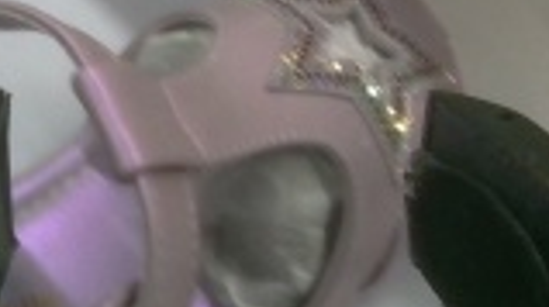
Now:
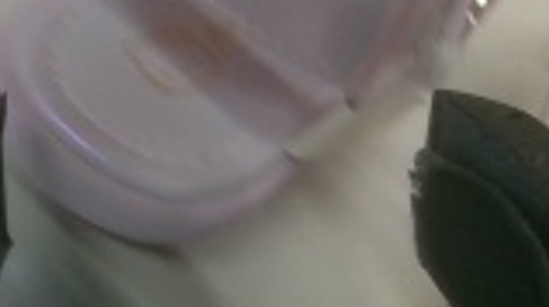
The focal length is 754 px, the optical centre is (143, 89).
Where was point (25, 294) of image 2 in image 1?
hidden
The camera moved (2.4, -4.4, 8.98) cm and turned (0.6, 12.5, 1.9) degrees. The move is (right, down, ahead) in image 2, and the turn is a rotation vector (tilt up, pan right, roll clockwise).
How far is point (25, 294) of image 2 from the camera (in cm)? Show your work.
Match in image 1: hidden, so can't triangulate
Estimated depth ~ 12.2 cm
